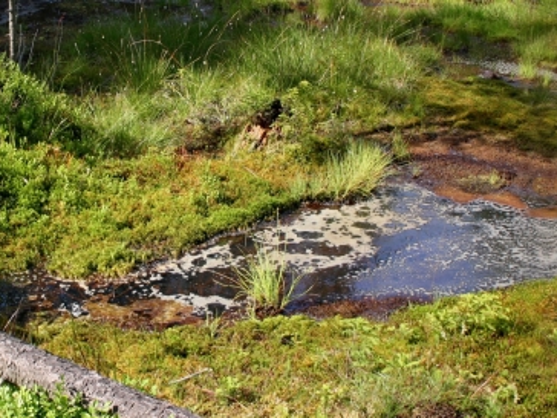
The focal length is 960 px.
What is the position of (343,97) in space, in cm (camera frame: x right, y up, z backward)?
(66, 113, -977)

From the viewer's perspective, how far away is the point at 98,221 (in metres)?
6.80

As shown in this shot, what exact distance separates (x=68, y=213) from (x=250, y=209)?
1.35 meters

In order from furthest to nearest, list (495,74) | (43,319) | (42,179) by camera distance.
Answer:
(495,74) > (42,179) > (43,319)

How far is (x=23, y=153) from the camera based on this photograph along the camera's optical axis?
7.29 meters

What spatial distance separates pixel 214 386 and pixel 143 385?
0.52 meters

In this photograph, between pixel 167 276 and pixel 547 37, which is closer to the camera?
pixel 167 276

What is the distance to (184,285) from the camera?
20.2ft

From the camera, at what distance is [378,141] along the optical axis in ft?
30.1

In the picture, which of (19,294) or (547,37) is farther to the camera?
(547,37)

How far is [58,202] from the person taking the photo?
6.97 m

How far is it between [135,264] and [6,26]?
814cm

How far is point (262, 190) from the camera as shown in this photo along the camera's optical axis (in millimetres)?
7659

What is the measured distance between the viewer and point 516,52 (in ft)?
43.8

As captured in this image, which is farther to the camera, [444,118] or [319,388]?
[444,118]

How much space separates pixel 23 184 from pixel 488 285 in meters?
3.38

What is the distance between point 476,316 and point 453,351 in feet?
0.86

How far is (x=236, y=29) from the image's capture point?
1237 centimetres

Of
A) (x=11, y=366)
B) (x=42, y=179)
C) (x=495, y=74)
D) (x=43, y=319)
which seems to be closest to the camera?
(x=11, y=366)

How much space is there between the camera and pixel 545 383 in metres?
4.77

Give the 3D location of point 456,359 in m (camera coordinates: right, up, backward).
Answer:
(0.91, -0.76, -4.93)

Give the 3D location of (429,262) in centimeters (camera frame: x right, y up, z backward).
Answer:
(103, -37, -662)

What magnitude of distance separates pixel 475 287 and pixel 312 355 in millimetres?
1670
